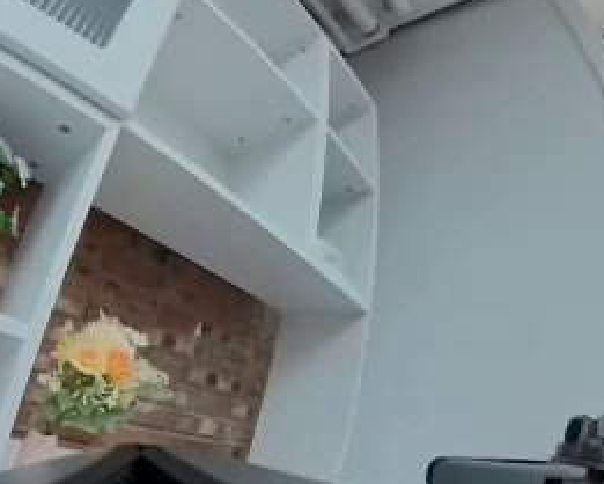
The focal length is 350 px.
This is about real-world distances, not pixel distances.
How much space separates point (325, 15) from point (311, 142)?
1.053m

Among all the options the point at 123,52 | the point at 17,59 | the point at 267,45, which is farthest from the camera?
the point at 267,45

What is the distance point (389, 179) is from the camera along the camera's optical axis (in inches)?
55.67

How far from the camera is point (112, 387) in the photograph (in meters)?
0.314

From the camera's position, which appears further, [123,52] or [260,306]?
[260,306]

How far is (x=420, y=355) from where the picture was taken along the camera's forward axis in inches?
42.22

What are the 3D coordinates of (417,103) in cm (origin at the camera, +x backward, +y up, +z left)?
(-151.4, 55.7, -49.6)

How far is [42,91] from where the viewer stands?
0.276m

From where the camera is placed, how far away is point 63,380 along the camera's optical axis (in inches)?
11.43

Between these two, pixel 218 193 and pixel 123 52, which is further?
pixel 218 193

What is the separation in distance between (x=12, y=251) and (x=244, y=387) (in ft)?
2.368

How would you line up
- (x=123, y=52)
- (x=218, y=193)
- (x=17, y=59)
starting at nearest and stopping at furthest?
(x=17, y=59)
(x=123, y=52)
(x=218, y=193)

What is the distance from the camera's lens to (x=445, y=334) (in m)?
1.070

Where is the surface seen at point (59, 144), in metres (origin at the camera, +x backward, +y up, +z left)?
(-0.352, 0.131, 0.283)

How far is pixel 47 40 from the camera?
0.267m

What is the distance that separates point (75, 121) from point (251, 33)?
714 millimetres

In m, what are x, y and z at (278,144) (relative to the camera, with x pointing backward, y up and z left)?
(-0.818, 0.221, 0.045)

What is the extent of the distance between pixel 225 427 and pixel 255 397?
0.469 feet

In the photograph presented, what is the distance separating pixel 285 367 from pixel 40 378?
27.13 inches

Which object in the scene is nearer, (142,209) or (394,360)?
(142,209)

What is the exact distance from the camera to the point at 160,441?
2.221 ft

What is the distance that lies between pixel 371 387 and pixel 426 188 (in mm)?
693

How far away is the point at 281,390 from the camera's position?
870mm
